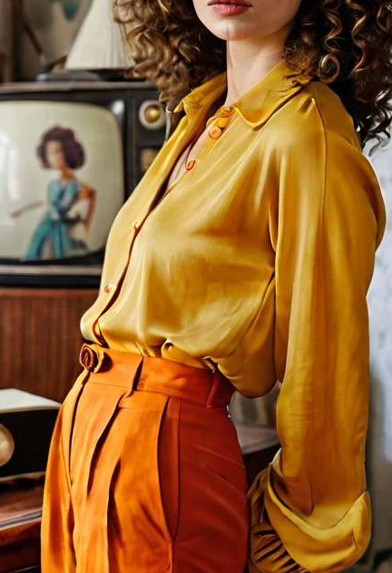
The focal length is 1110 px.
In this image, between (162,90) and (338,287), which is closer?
(338,287)

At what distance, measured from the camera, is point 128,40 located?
142 centimetres

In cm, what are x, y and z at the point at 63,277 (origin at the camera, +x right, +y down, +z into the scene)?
(-22, -1, 187)

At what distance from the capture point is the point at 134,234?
1.26 m

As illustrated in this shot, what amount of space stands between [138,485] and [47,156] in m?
0.79

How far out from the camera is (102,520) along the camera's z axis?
1193mm

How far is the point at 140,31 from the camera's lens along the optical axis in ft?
4.55

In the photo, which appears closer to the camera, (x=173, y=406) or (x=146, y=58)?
(x=173, y=406)

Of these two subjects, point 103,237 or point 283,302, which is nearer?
point 283,302

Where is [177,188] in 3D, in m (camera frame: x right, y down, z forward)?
(-0.02, -0.11, 1.23)

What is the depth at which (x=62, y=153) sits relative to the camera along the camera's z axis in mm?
1817

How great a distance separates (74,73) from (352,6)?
2.97ft

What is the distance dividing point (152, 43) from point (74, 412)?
1.54ft

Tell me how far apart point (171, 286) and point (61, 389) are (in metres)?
0.78

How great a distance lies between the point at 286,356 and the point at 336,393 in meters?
0.07

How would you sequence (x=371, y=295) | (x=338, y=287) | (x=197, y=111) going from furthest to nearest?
(x=371, y=295) > (x=197, y=111) > (x=338, y=287)

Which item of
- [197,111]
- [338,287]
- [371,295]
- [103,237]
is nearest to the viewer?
[338,287]

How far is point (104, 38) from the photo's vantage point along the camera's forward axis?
2.04 m

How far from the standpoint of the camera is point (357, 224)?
1116 millimetres

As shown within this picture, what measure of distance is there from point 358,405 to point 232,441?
17cm

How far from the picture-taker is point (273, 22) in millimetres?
1188

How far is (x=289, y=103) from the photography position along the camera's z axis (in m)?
1.16

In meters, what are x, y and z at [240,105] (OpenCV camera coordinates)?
(0.05, -0.20, 1.20)
